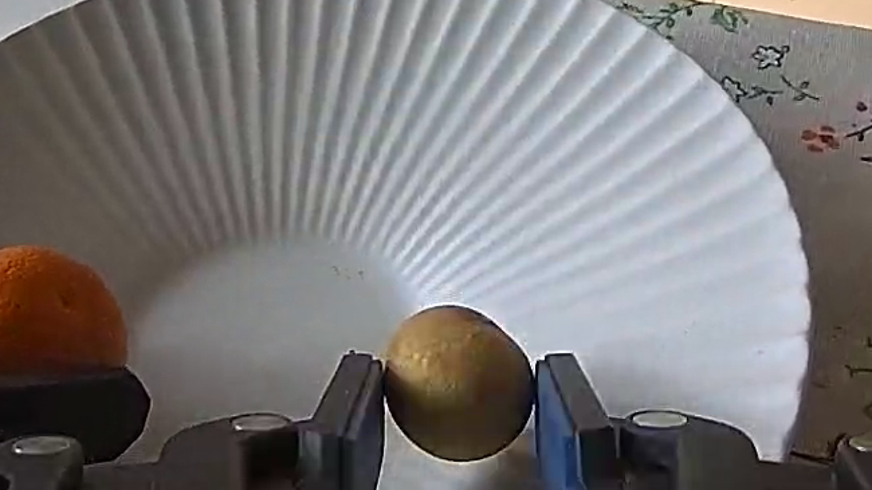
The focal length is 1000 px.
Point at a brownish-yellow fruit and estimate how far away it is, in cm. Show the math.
Pixel: (452, 375)
Edge pixels: (459, 308), (459, 461)
Span in pixels = 461 - 308 = 153 px
True span ~ 2.3 cm
Distance = focal length * true span / span in pixels = 1000 * 2.3 / 153 = 15.0 cm
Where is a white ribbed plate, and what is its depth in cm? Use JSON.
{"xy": [289, 151], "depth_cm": 23.6}
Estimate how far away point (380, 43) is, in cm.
24.3
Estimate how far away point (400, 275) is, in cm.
21.6
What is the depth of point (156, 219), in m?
0.226
